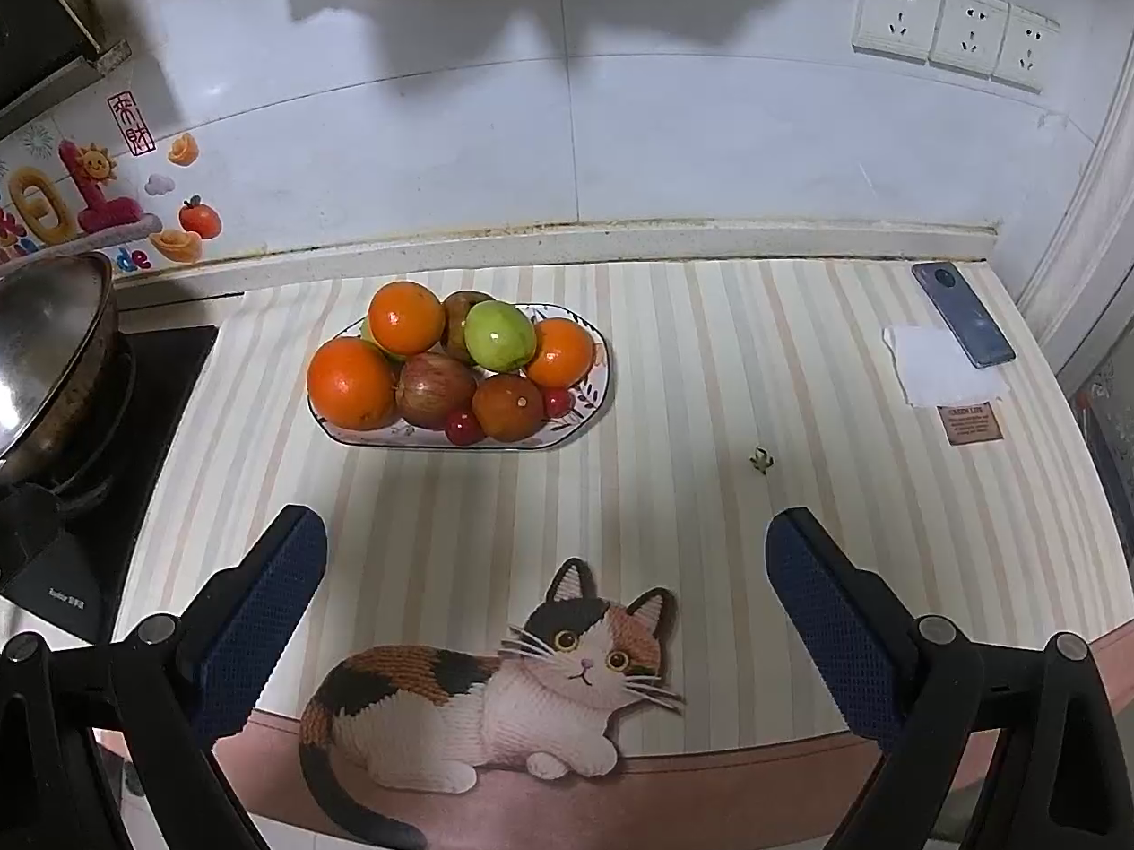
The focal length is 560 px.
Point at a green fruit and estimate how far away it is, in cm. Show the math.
Location: (500, 339)
Edge pixels: (464, 336), (535, 336)
Apparent size = 535 - 464 = 71 px
Physical size ≈ 5.4 cm
Depth = focal length · physical size / apparent size = 560 · 5.4 / 71 = 42.6 cm
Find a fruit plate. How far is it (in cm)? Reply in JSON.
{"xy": [590, 395], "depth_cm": 46.0}
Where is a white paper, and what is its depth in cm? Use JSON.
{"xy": [933, 367], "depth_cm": 45.5}
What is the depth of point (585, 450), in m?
0.450
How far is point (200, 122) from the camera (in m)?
0.453
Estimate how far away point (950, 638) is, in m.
0.062
